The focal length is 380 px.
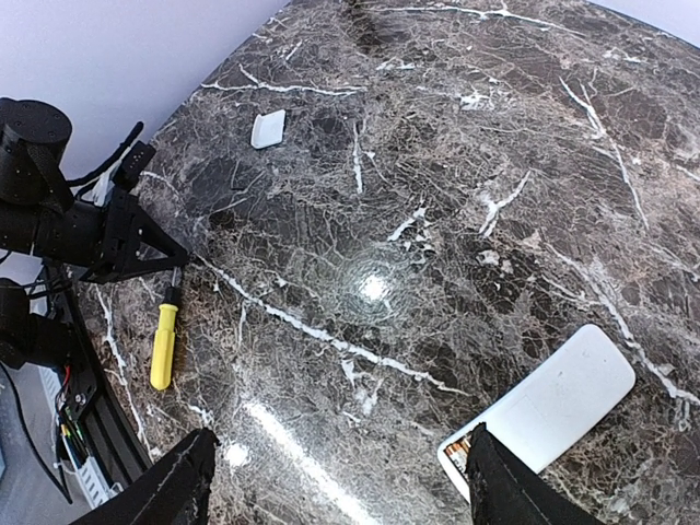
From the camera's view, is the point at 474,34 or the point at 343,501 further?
the point at 474,34

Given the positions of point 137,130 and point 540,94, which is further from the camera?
point 137,130

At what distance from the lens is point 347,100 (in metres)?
0.371

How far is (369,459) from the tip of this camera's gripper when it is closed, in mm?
165

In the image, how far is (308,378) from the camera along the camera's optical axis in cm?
27.4

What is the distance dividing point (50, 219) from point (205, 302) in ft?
0.529

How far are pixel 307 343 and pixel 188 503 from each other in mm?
209

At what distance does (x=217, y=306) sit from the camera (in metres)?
0.330

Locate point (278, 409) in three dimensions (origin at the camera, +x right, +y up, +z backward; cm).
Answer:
(-4.7, -11.3, -27.2)

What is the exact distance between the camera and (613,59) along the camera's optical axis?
0.898ft

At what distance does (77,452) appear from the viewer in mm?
332

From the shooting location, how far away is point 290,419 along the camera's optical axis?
0.872 feet

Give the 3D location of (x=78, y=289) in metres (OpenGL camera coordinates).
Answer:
(-0.365, -0.036, -0.435)

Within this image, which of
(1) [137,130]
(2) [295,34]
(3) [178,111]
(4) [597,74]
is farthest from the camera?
(3) [178,111]

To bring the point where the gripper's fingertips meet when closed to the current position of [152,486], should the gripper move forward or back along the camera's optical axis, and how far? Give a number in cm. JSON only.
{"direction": "back", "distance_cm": 3.2}

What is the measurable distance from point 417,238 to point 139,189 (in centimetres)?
38.3

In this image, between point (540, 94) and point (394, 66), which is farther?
point (394, 66)

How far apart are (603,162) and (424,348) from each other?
0.692 ft

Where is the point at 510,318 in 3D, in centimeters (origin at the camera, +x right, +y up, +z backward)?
(11.6, -3.8, -23.7)

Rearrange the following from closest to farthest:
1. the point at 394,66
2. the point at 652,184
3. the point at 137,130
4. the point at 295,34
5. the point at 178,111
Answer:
the point at 652,184 < the point at 137,130 < the point at 394,66 < the point at 295,34 < the point at 178,111

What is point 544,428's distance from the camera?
0.188 metres

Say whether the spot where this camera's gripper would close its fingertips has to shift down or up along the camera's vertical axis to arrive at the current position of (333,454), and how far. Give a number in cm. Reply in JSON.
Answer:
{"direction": "down", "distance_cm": 8.4}

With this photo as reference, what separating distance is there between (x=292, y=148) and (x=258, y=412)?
0.254 meters

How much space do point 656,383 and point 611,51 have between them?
1.067ft

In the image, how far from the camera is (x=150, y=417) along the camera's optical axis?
31.2 centimetres

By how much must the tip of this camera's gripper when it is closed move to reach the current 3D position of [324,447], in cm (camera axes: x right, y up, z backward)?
(-1.2, -8.1, -15.5)

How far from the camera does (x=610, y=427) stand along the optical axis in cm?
18.3
